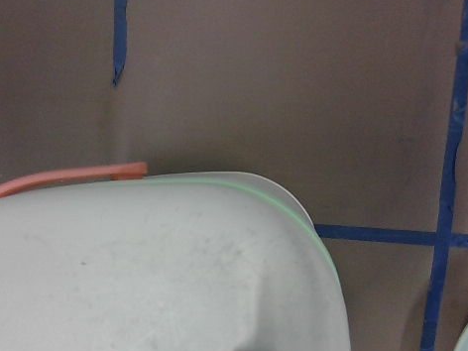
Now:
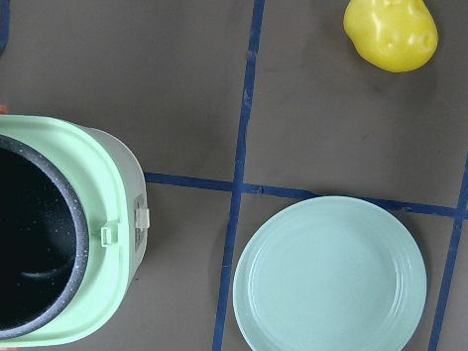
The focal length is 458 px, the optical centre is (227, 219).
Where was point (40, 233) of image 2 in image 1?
hidden
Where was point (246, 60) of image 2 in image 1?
[456, 56]
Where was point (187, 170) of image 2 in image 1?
[369, 218]
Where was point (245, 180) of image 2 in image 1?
[455, 229]
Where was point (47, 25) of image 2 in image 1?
[173, 35]
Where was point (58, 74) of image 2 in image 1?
[189, 100]
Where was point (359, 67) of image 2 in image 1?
out of view
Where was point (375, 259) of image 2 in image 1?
out of view
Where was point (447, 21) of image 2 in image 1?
out of view
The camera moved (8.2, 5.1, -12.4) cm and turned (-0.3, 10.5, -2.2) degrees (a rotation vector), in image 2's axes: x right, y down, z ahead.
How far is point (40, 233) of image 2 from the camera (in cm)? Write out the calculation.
In image 1: hidden, so can't triangulate
Depth ≈ 41.9 cm
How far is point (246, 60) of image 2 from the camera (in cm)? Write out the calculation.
In image 1: (456, 56)
Lens distortion: small
Corrected for the turn = (456, 56) rotated by (0.3, -10.5, 2.2) degrees = (365, 72)
Shift in x = 365 − 246 = 119 px
Pixels from centre = 365 − 227 = 138 px
Depth = (focal length × move right − pixels from centre × move ahead) / shift = (458 × 8.2 − 138 × (-12.4)) / 119 = (3755.6 − (-1711.2)) / 119 = 5466.8 / 119 = 45.9 cm
